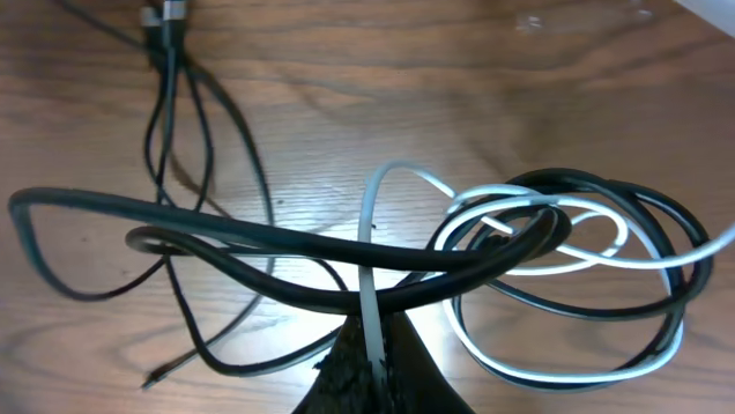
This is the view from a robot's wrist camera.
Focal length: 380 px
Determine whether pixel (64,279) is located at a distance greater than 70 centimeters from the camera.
No
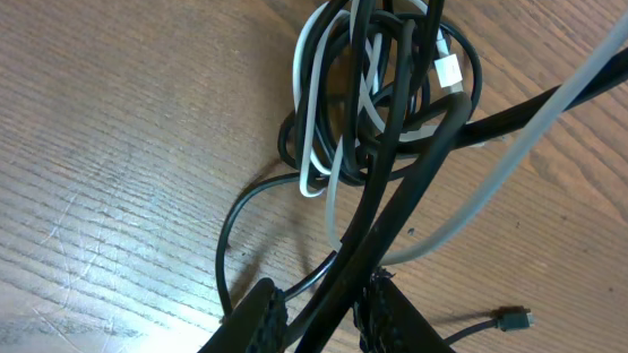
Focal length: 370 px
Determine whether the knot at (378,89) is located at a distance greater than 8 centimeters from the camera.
Yes
